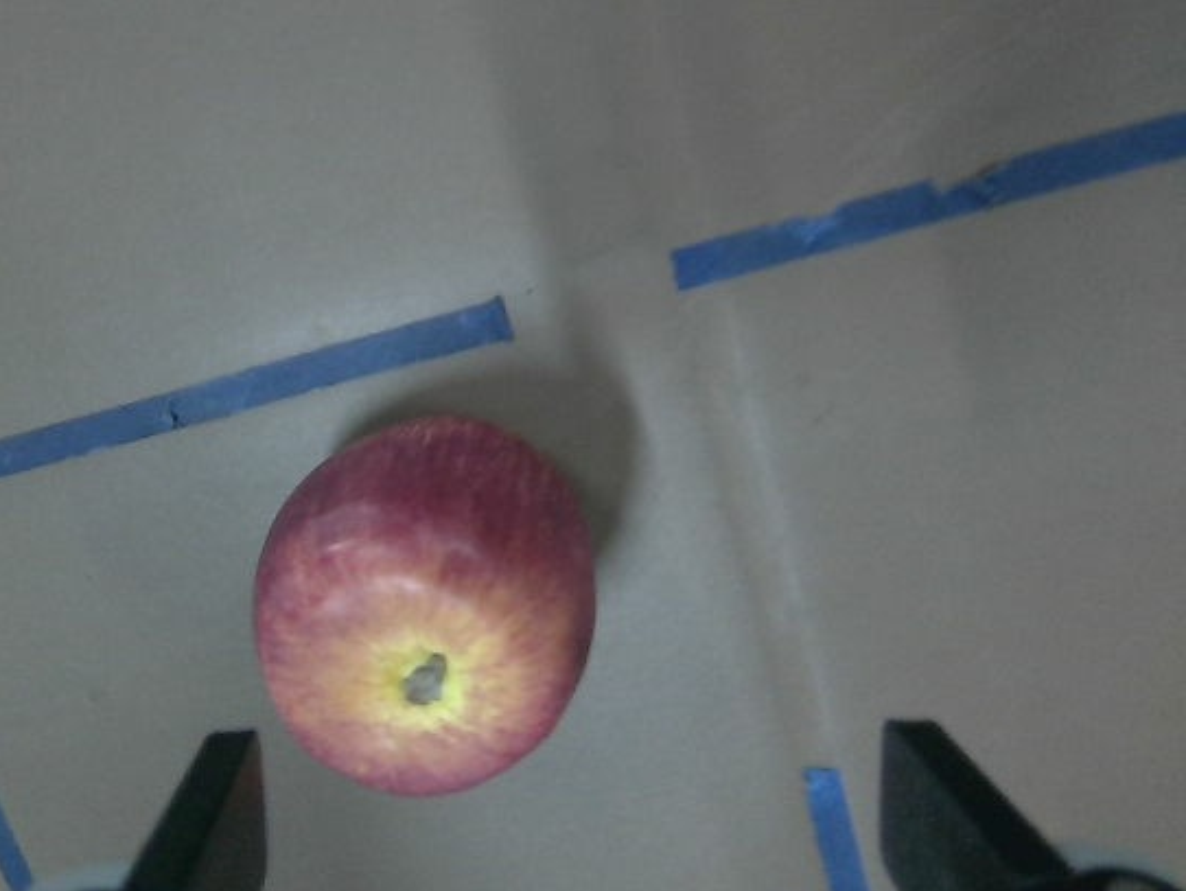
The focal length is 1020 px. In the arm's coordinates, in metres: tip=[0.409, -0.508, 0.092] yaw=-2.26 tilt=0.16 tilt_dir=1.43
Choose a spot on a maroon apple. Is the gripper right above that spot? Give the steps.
Maroon apple: pixel (425, 570)
Spot straight below the gripper: (581, 621)
Offset right in the image ≈ -0.028 m
Offset up in the image ≈ 0.014 m
Image right, in the arm's axes = (cos(yaw), sin(yaw)) = (cos(-2.26), sin(-2.26)) = (-0.636, -0.772)
Image up, in the arm's axes = (-sin(yaw), cos(yaw)) = (0.772, -0.636)
Move = offset right × image right + offset up × image up = -0.028 × (-0.636, -0.772) + 0.014 × (0.772, -0.636) = (0.029, 0.013) m
Target = tip + move = (0.409, -0.508) + (0.029, 0.013) = (0.438, -0.495) m
Length of the move = √(0.029² + 0.013²) = 0.032 m
Lined up (within 0.02 m)? 0.032 ≥ 0.02, so no
